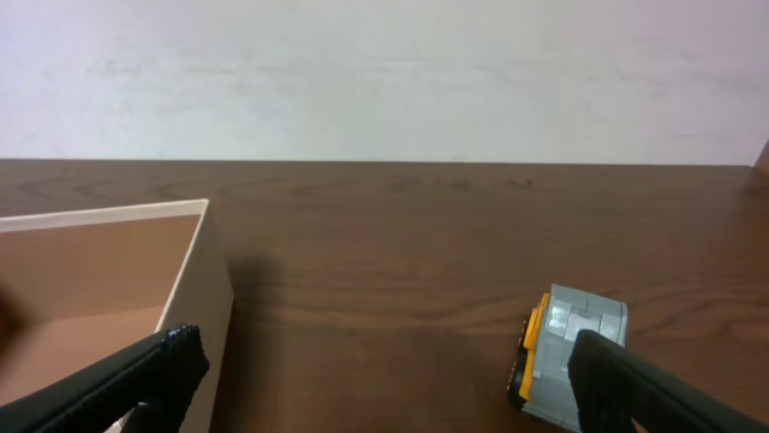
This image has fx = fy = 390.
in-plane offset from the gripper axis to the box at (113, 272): 21.6 centimeters left, 10.0 centimeters down
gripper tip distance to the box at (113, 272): 30.4 centimeters
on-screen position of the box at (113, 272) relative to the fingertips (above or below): above
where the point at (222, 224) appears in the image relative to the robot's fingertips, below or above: above
